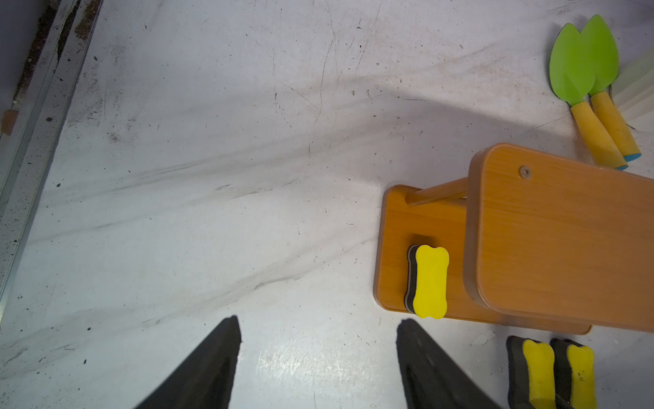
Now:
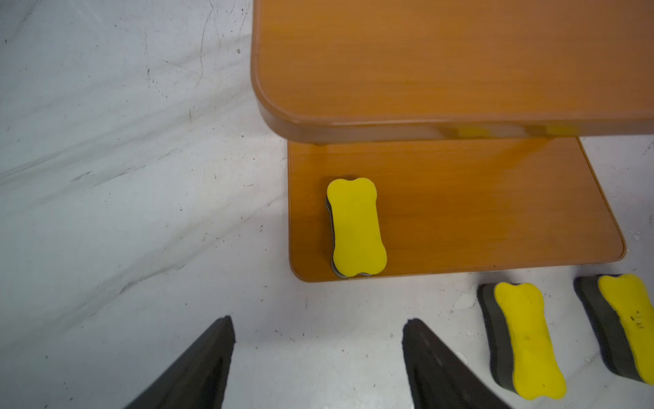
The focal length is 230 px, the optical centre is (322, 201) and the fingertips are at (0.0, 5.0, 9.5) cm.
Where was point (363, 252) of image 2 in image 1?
[433, 302]
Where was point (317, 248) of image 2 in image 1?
[396, 288]
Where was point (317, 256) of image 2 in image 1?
[395, 293]
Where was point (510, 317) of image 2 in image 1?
[531, 366]
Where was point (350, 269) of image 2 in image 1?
[423, 312]
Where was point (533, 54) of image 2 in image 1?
[622, 287]
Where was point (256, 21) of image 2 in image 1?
[479, 234]
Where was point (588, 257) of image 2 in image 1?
[564, 329]
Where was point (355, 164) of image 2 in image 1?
[433, 227]
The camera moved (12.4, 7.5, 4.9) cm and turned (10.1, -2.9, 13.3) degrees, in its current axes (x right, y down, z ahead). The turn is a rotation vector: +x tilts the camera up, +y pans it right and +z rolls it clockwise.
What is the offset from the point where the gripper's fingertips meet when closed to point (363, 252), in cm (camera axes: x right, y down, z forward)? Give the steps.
Match in image 1: (433, 302)
Lens distortion: small
With the camera's turn undone = (433, 302) rotated by (-10.1, 2.9, -13.3) degrees = (487, 324)
Disparity in x = 487 - 363 = 124 px
Pixels from centre = 487 - 322 = 165 px
Depth = (focal length * move right - pixels from centre * move ahead) / disparity = (230 * 12.4 - 165 * 4.9) / 124 = (2852 - 808.5) / 124 = 2043.5 / 124 = 16.5 cm
Right of the camera ~ 3.0 cm
Down from the camera ~ 3.4 cm
From the fingertips = (right, down, depth) - fingertips = (3.0, 3.4, 16.5) - (0.0, 5.0, 9.5) = (3.0, -1.6, 7.0) cm
Between the fingers? no
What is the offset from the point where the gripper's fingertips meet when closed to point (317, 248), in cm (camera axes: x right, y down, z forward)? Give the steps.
Match in image 1: (396, 288)
Lens distortion: small
With the camera's turn undone = (396, 288) rotated by (-10.1, 2.9, -13.3) degrees = (441, 317)
Disparity in x = 441 - 317 = 124 px
Pixels from centre = 441 - 322 = 119 px
Depth = (focal length * move right - pixels from centre * move ahead) / disparity = (230 * 12.4 - 119 * 4.9) / 124 = (2852 - 583.1) / 124 = 2268.9 / 124 = 18.3 cm
Right of the camera ~ -0.3 cm
Down from the camera ~ 3.5 cm
From the fingertips = (right, down, depth) - fingertips = (-0.3, 3.5, 18.3) - (0.0, 5.0, 9.5) = (-0.3, -1.5, 8.8) cm
Between the fingers? no
